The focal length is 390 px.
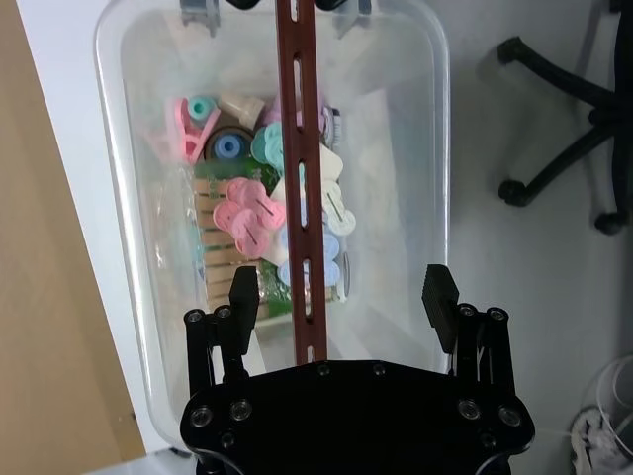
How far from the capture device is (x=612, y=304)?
122.6cm

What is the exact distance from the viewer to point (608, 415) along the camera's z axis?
1.343 m

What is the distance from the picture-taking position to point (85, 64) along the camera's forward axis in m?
0.336

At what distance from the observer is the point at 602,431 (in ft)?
4.111

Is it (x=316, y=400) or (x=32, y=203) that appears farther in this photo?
(x=32, y=203)

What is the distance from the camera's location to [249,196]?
339 mm

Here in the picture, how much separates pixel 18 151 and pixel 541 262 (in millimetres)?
1209

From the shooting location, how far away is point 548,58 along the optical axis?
965 mm

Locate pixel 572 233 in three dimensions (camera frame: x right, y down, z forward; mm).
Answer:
(744, -14, 1111)

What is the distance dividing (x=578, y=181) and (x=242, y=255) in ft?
3.556

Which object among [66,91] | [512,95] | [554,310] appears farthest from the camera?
[554,310]

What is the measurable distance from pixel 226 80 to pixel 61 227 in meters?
0.216

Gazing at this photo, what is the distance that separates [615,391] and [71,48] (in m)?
1.743

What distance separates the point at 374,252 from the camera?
0.406m

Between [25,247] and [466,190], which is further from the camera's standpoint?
[466,190]

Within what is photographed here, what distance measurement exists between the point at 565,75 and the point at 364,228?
0.831m

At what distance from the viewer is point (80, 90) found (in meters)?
0.341

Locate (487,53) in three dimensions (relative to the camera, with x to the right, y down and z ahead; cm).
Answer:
(41.1, -43.9, 91.8)

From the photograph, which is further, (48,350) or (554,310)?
(554,310)

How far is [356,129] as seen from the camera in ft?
1.220

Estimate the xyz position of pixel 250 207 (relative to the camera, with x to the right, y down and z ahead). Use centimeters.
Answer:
(-5.6, -2.7, 33.9)

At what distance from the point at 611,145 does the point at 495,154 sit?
0.358 metres

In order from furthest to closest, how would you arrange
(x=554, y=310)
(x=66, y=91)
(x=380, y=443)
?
(x=554, y=310) → (x=66, y=91) → (x=380, y=443)
